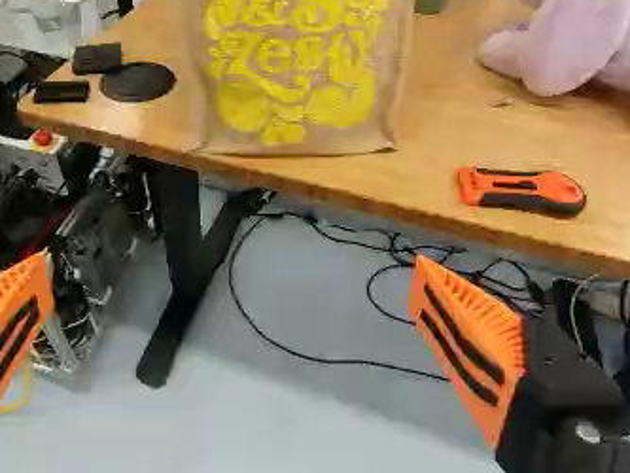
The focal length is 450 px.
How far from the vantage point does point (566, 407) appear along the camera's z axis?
0.434 ft

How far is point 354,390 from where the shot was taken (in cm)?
105.0

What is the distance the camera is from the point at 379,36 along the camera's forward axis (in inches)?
15.72

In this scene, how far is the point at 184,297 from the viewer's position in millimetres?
1043

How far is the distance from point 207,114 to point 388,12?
185 millimetres

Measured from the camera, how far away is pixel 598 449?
4.86 inches

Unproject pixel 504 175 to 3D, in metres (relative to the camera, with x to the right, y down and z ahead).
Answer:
(0.174, -0.060, 0.462)

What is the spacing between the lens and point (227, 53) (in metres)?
0.371

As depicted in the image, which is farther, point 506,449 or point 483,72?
point 483,72

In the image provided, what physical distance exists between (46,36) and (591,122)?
78.8cm

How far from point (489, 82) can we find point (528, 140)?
0.117 metres

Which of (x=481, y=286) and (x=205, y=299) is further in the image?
(x=481, y=286)

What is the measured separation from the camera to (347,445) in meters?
0.977

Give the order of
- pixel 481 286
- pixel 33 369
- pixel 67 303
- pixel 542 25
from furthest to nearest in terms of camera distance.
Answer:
1. pixel 481 286
2. pixel 33 369
3. pixel 67 303
4. pixel 542 25

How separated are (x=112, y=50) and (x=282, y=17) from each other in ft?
0.963

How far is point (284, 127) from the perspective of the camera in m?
0.425

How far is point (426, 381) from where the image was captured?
110.3cm

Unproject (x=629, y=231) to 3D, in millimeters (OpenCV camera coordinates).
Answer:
(266, -8, 449)

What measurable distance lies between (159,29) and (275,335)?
731 mm

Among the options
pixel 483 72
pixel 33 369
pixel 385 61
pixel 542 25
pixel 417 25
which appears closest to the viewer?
pixel 385 61

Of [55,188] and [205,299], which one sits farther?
[205,299]

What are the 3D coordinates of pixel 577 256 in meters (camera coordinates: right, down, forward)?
(0.216, 0.013, 0.433)

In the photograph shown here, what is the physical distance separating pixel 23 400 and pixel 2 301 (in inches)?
37.82
